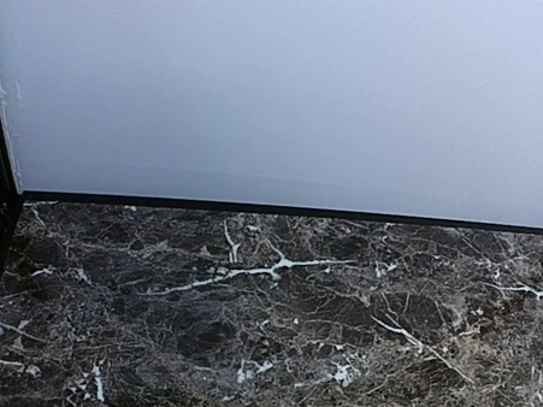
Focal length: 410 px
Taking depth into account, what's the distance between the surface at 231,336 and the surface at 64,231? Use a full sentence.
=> distance from the surface at 231,336 to the surface at 64,231 is roughly 24.8 cm
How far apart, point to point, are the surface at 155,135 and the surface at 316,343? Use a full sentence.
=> From the surface at 155,135 to the surface at 316,343 it is 31.9 cm.
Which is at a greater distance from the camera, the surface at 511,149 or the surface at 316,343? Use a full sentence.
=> Given the surface at 511,149 and the surface at 316,343, the farther one from the lens is the surface at 511,149.
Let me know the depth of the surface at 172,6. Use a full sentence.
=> The camera's distance to the surface at 172,6 comes out to 38.9 cm.
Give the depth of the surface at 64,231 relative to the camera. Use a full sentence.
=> In camera coordinates, the surface at 64,231 has a depth of 47.6 cm.
